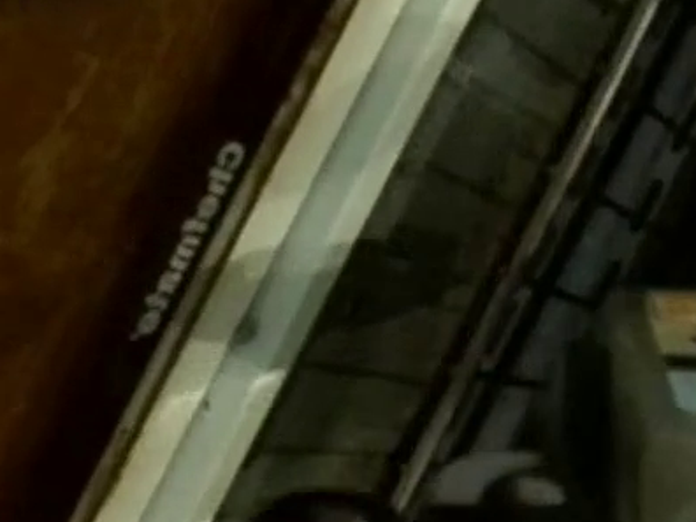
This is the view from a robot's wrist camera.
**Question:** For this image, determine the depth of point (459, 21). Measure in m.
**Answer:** 0.255

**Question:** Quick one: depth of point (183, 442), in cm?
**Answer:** 26.5

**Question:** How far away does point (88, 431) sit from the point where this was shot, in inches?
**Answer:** 11.1

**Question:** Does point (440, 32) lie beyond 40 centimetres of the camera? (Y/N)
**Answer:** N

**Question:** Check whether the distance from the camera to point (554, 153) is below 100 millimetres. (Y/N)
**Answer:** N

